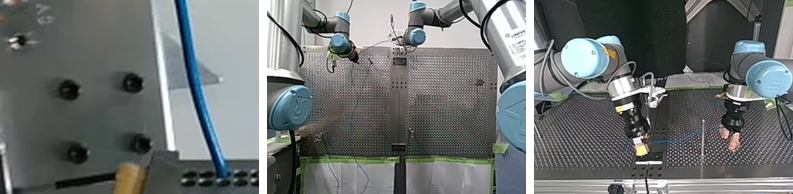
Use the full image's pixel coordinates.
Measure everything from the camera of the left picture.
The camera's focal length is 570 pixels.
In three-dimensional space, how far apart are the spot at pixel (76, 55) and the spot at pixel (108, 151)? Tell me briefly.
Roughly 4.9 centimetres in a straight line.
Would you say the spot at pixel (108, 151) lies more than 40 centimetres from where the camera is?
no
distance from camera to the spot at pixel (89, 136)? Tell me briefly.
Looks like 28.4 centimetres.
Depth estimate for the spot at pixel (231, 106), please. Tell me briefly.
The depth is 28.6 centimetres.
